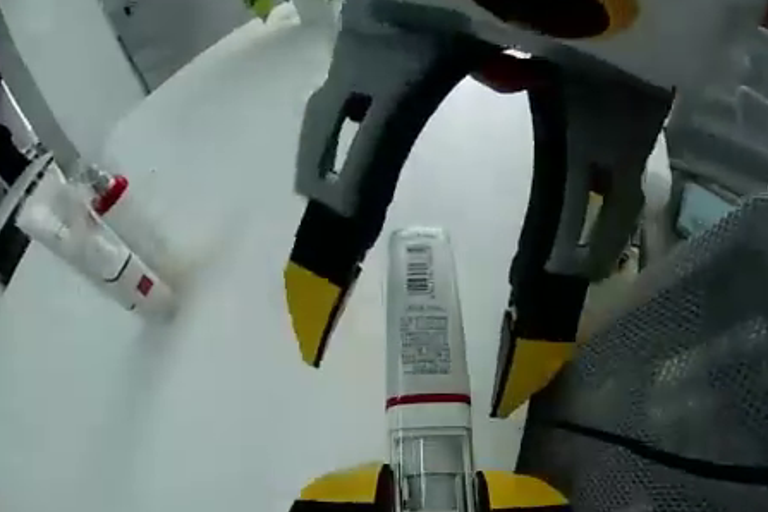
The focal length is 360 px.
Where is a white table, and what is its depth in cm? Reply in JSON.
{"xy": [205, 416], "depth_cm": 23.7}
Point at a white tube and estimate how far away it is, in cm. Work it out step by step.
Position in the image: (425, 322)
Opposite edges: (387, 377), (467, 373)
Span in the image = sqrt((467 - 387)^2 + (377 - 373)^2) = 80 px
Real span: about 2.6 cm
Distance from the camera = focal length * real span / span in the image = 360 * 2.6 / 80 = 11.7 cm
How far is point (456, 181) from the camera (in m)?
0.326
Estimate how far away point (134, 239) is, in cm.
24.1
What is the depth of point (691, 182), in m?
0.678
